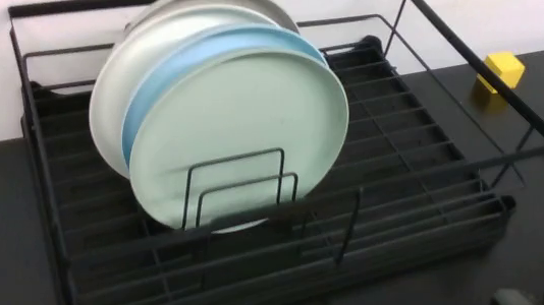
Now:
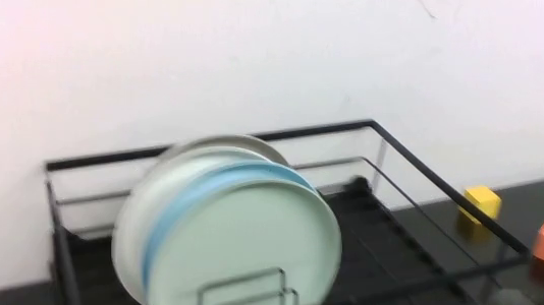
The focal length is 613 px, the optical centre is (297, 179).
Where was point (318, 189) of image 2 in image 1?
[325, 54]
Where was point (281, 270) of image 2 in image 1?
[281, 150]
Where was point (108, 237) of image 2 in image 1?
[87, 94]
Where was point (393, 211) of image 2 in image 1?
[406, 79]
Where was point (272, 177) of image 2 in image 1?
[275, 44]
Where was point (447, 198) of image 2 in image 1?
[466, 64]
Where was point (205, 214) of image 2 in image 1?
[195, 84]
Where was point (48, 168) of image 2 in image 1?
[12, 15]
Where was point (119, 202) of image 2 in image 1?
[98, 57]
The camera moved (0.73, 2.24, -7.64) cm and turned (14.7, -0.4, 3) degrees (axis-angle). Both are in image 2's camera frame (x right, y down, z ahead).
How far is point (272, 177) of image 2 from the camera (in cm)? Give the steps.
In image 1: (275, 44)
Lens distortion: small
Corrected for the turn = (275, 44) rotated by (-14.7, 0.4, -3) degrees = (277, 205)
Parallax in y = 205 - 177 = 28 px
Pixels from centre = 205 - 179 = 26 px
Depth = (focal length · move down - pixels from centre · move ahead) / parallax = (613 · 2.24 - 26 · (-7.64)) / 28 = (1373.12 - (-198.64)) / 28 = 1571.76 / 28 = 56.1 cm
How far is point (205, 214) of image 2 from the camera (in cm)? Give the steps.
In image 1: (195, 84)
Lens distortion: small
Corrected for the turn = (195, 84) rotated by (-14.7, 0.4, -3) degrees = (199, 248)
Parallax in y = 248 - 214 = 34 px
Pixels from centre = 248 - 179 = 69 px
Depth = (focal length · move down - pixels from centre · move ahead) / parallax = (613 · 2.24 - 69 · (-7.64)) / 34 = (1373.12 - (-527.16)) / 34 = 1900.28 / 34 = 55.9 cm
